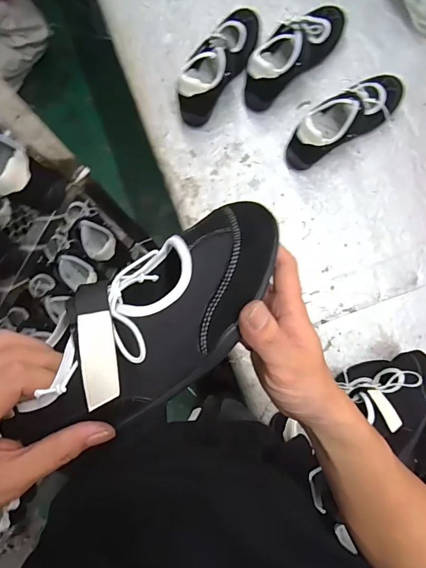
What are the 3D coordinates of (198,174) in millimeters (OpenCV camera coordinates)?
(-27, -210, 728)

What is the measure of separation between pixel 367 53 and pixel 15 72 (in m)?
1.222

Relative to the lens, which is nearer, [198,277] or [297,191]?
[198,277]

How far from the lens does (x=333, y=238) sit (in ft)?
2.281

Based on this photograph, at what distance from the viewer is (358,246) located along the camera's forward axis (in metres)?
0.690

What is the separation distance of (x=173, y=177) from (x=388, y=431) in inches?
21.68

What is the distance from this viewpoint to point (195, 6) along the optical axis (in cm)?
76.3

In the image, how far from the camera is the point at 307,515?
382 millimetres

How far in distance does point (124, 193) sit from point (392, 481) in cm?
147.1

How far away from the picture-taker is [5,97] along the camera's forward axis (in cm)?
39.0

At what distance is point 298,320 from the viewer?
0.277m

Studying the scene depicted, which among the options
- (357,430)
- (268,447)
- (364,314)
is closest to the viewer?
(357,430)

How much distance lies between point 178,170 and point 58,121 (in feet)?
3.444

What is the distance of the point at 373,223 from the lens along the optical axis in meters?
0.696

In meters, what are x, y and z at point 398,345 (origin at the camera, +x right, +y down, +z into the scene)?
(0.328, 0.109, 0.672)

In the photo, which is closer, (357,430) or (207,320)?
(207,320)

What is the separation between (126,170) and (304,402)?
1.460m

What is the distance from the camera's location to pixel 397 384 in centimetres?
54.3

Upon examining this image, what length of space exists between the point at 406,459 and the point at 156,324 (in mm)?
426

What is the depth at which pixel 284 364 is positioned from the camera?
252 millimetres

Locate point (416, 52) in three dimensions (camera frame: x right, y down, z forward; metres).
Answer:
(0.383, -0.435, 0.717)

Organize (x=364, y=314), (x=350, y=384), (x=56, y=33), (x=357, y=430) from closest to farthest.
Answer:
(x=357, y=430) → (x=350, y=384) → (x=364, y=314) → (x=56, y=33)
